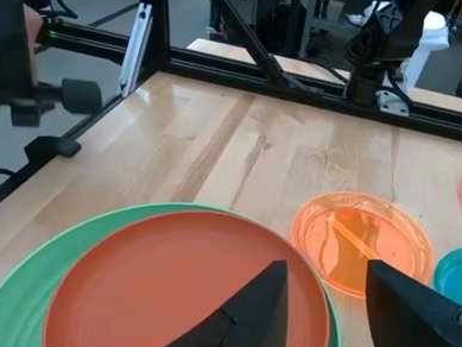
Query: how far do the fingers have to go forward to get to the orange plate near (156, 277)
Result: Close to 17.7 cm.
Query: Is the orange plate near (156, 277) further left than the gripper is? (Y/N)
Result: Y
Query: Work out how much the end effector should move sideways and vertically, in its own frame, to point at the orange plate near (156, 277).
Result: It's 11.8 cm to the left and 10.6 cm down.
